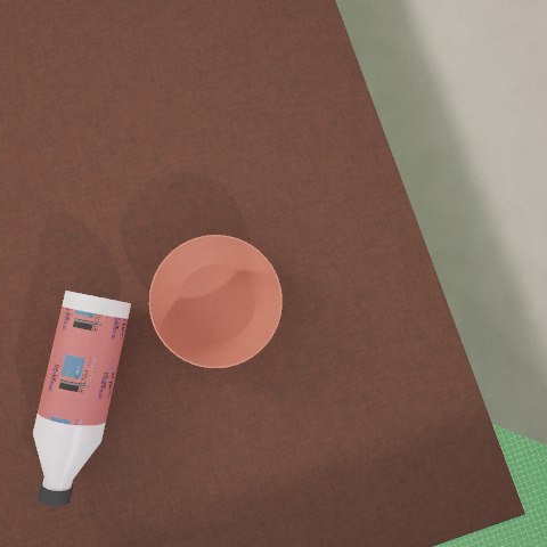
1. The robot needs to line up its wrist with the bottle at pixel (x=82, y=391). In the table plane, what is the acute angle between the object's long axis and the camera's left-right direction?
79 degrees
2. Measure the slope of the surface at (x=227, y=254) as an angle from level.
59 degrees
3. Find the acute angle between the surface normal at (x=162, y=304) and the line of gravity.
64 degrees
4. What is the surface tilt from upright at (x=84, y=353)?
77 degrees
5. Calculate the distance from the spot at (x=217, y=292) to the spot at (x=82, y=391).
16.1 centimeters
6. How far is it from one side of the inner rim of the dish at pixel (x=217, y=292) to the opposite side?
12.2 centimeters
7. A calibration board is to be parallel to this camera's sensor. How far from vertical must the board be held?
82 degrees
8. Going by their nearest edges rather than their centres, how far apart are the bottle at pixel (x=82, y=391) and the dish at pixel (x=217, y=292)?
2.3 centimeters
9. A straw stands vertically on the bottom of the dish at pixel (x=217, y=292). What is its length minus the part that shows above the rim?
4.7 centimeters
